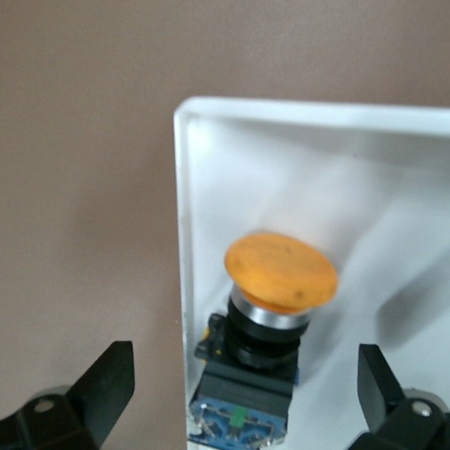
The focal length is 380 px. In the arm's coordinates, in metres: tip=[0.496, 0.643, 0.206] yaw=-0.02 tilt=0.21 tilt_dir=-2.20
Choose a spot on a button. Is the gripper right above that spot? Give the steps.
Button: at (280, 271)
Where the gripper would land: (249, 353)
Offset right in the picture ≈ 0.017 m
Offset up in the picture ≈ 0.051 m
Picture right, in the arm's axes = (cos(yaw), sin(yaw)) = (cos(-0.02), sin(-0.02)) = (1.000, -0.020)
Picture up, in the arm's axes = (-sin(yaw), cos(yaw)) = (0.020, 1.000)
Move = offset right × picture right + offset up × picture up = 0.017 × (1.000, -0.020) + 0.051 × (0.020, 1.000) = (0.018, 0.051) m
Target = tip + move = (0.496, 0.643) + (0.018, 0.051) = (0.514, 0.694) m
Length of the move = √(0.018² + 0.051²) = 0.054 m
Lined up (within 0.02 m)? 0.054 ≥ 0.02, so no
